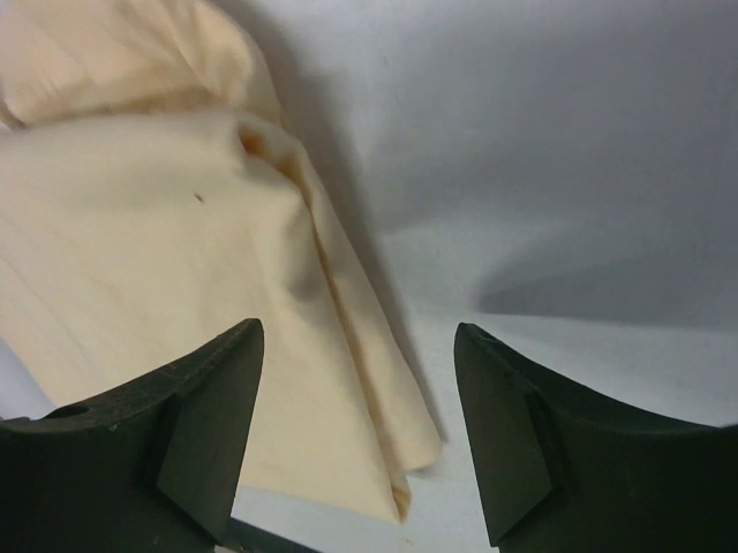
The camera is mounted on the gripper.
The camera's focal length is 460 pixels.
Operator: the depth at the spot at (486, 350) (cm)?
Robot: 11
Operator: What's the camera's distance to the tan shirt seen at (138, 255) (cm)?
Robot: 19
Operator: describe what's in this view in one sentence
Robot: A folded cream-coloured piece of fabric lies on a pale grey surface, with two dark gripper fingers at the bottom of the view.
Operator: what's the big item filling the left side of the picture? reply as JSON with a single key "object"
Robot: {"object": "folded cream-coloured cloth"}
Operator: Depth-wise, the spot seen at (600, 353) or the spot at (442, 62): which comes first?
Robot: spot at (442, 62)
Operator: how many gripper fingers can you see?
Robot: Two gripper fingers are visible.
